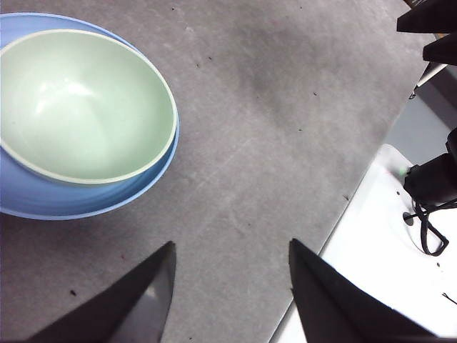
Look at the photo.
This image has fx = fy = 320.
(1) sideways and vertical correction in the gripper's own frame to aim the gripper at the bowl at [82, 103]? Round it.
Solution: 14cm left; 3cm up
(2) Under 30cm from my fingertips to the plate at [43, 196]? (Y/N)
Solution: Y
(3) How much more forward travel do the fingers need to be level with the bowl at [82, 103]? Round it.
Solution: 19cm
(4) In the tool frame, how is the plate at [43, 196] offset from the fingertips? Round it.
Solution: 14cm left; 3cm down; 11cm forward
